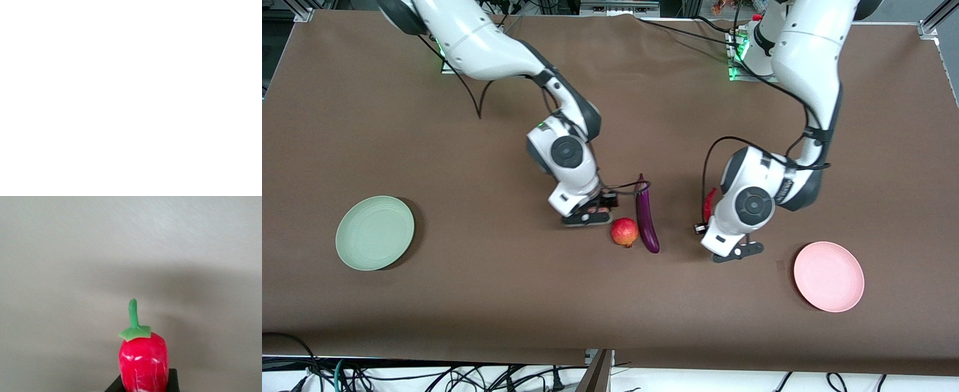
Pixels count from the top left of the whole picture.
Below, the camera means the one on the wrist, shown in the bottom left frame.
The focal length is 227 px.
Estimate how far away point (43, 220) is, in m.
0.22
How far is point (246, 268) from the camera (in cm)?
21.1
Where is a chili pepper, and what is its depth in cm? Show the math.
Position in the image: (142, 372)
Edges: (119, 366), (168, 366)
Size in pixels = 168 - 119 = 49 px
True size ≈ 2.9 cm
Depth = focal length · true size / size in pixels = 227 · 2.9 / 49 = 13.4 cm
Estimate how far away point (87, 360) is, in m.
0.24
